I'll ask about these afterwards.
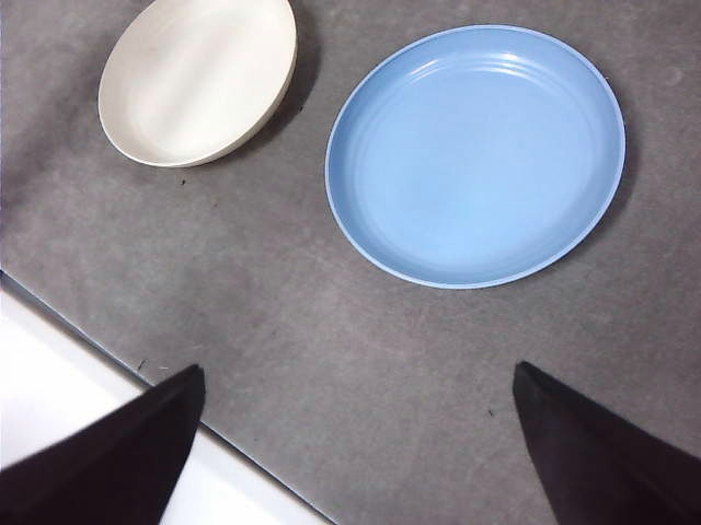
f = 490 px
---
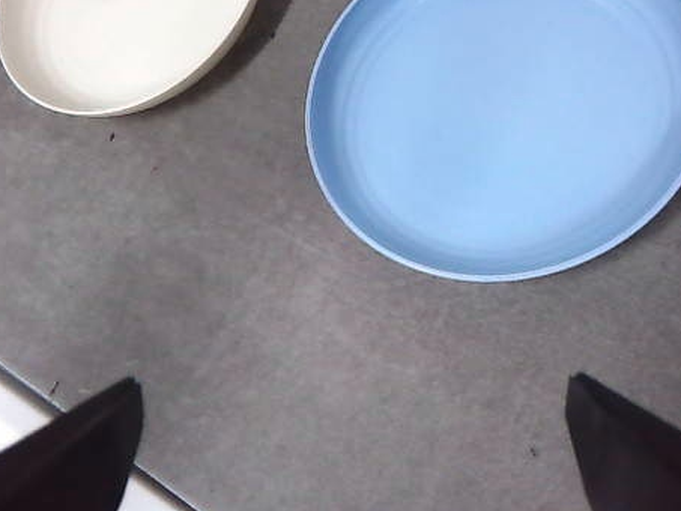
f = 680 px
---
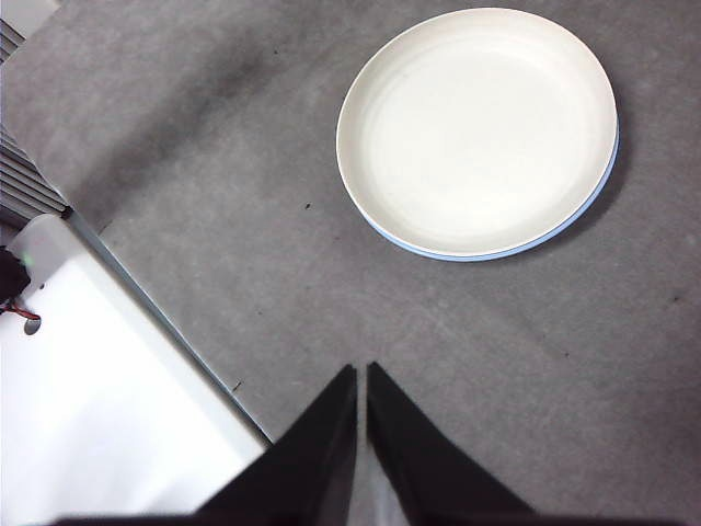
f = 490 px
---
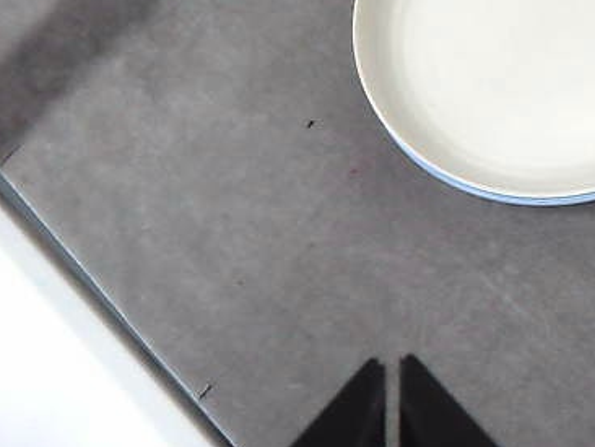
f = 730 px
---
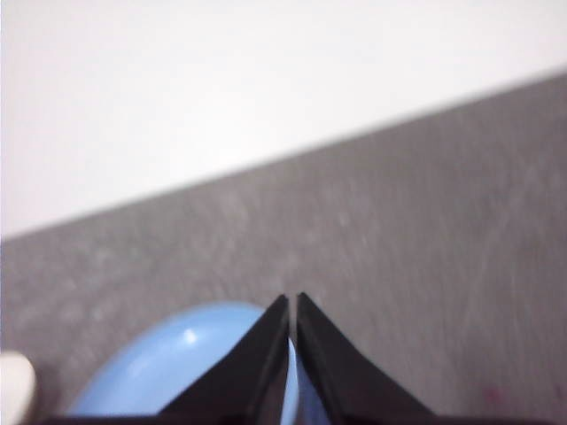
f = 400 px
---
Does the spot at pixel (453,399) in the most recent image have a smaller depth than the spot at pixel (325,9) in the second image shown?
Yes.
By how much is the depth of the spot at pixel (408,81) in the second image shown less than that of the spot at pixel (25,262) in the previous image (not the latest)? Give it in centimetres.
9.5 cm.
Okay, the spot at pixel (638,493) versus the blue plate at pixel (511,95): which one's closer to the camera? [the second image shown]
The spot at pixel (638,493).
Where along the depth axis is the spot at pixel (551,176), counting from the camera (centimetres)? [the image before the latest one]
34.2 cm.
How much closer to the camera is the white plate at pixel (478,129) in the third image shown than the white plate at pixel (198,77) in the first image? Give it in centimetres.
6.7 cm.
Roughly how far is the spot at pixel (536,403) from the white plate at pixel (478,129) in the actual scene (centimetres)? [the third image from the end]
20.9 cm.
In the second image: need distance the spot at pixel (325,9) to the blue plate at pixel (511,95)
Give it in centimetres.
13.3 cm.
